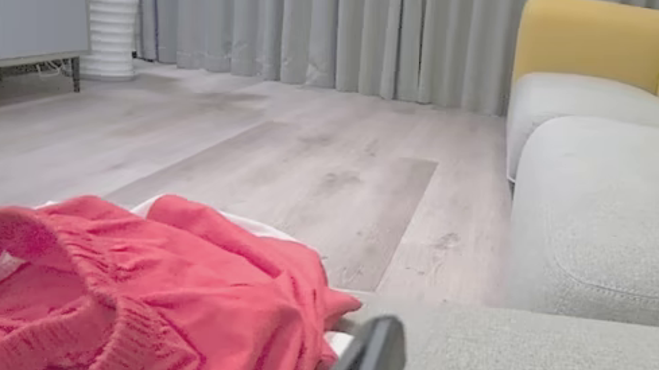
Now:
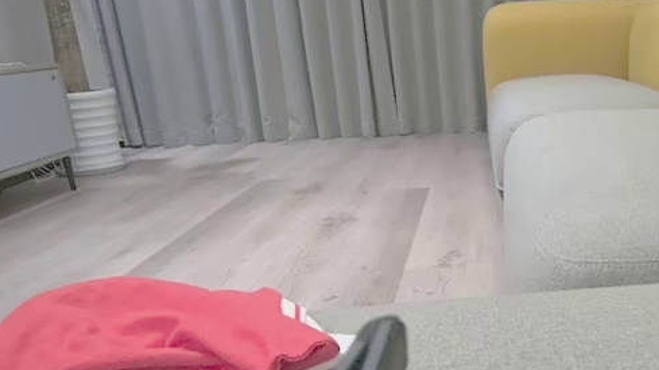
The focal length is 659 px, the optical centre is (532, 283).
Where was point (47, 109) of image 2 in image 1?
[66, 5]
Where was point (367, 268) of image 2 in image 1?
[362, 234]
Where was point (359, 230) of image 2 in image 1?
[360, 193]
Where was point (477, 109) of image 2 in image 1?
[500, 93]
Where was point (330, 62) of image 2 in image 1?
[362, 15]
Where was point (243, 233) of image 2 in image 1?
[242, 172]
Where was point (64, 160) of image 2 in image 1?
[72, 60]
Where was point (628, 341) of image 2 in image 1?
out of view
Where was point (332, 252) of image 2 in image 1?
[329, 210]
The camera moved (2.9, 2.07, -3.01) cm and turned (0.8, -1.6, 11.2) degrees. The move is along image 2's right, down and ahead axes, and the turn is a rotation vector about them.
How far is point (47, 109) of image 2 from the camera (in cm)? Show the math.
Same point in image 1: (66, 5)
Lens distortion: too large to triangulate
Depth by eye ~ 248.1 cm
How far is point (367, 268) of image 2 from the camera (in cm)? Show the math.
Same point in image 1: (362, 234)
Lens distortion: small
Without the rotation = (362, 234) rotated by (-0.8, 1.6, -11.2) degrees = (376, 275)
Shift in x = 376 - 367 = 9 px, too small to triangulate
Depth by eye ~ 168.5 cm
